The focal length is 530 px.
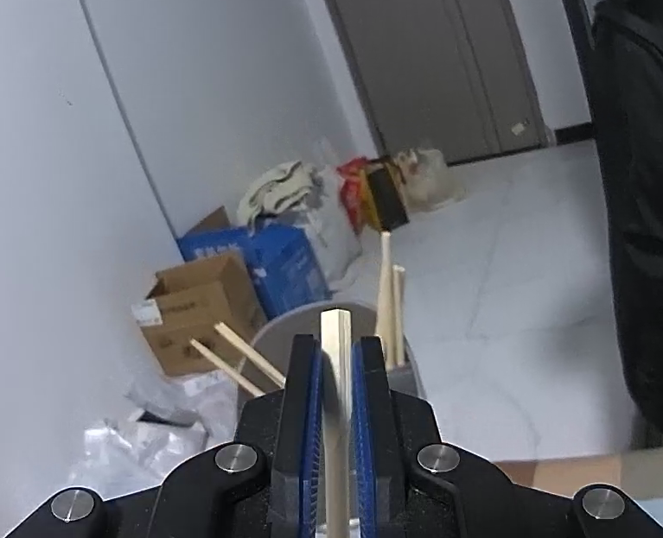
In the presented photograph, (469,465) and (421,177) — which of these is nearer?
(469,465)

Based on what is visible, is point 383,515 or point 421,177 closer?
point 383,515

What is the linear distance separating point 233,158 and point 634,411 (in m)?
1.428

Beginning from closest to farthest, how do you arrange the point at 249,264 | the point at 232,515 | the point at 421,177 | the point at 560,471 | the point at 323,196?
the point at 232,515 → the point at 560,471 → the point at 249,264 → the point at 323,196 → the point at 421,177

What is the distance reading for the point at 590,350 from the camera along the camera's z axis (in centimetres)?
103.5

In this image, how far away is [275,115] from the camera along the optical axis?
6.599 feet

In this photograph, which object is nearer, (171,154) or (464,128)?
(171,154)

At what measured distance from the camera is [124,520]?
0.235 ft

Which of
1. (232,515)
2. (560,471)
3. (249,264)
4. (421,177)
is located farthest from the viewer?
(421,177)

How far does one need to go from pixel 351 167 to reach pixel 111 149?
1008 millimetres

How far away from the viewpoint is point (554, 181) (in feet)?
6.263

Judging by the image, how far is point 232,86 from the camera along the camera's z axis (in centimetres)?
179.5

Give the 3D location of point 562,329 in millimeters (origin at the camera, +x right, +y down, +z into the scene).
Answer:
(527, 148, 1140)

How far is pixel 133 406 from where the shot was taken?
124.8cm

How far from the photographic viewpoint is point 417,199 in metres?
2.075

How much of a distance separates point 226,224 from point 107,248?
477mm

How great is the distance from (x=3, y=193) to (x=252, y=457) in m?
1.162

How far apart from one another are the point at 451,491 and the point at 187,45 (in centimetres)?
175.5

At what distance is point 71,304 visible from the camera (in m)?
1.128

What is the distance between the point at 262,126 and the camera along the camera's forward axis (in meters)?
1.921

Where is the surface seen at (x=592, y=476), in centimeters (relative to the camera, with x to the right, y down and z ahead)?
(18.0, 14.9, 32.0)

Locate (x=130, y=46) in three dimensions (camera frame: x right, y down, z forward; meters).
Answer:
(-0.586, -0.630, 1.358)

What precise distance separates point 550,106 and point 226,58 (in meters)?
1.470
